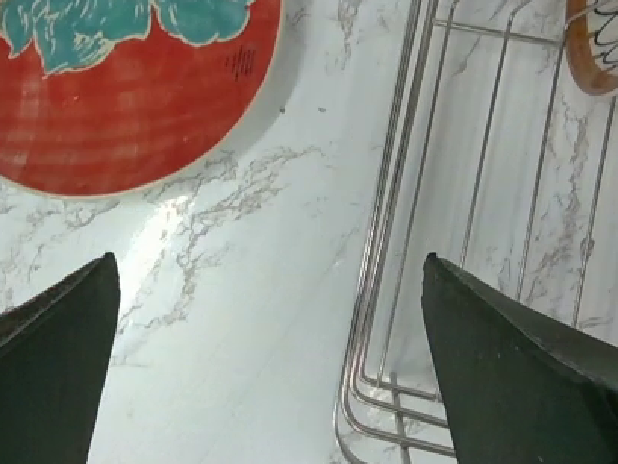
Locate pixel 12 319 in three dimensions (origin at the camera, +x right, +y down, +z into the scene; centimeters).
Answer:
(-5.2, 1.5, 10.3)

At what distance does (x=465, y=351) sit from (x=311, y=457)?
238 millimetres

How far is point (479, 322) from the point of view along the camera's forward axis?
0.364 feet

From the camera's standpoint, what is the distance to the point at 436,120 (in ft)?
1.105

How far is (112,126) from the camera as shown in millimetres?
329

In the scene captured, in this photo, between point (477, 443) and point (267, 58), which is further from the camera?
point (267, 58)

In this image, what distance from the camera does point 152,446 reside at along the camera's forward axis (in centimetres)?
33.7

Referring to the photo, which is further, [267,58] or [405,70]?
[405,70]

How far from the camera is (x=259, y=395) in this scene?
336 mm

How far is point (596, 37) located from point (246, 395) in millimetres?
263

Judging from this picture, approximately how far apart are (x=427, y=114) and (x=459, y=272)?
0.220 meters

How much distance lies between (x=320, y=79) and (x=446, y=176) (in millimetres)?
91

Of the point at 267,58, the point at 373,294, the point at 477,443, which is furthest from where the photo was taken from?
the point at 373,294

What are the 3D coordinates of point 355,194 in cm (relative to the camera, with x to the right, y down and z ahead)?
(2.6, -2.1, 33.7)

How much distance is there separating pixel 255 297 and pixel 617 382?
0.271 metres

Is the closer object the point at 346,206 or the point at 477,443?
the point at 477,443

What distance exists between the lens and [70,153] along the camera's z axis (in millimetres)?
325

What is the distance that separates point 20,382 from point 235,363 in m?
0.250

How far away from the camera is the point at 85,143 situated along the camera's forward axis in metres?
0.328

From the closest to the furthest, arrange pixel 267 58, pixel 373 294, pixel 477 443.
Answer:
pixel 477 443 < pixel 267 58 < pixel 373 294

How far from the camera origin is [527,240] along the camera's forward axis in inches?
13.07

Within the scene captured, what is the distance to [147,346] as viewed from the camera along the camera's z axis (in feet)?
1.110

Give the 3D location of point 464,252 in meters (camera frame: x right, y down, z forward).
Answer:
(0.085, 0.011, 0.333)
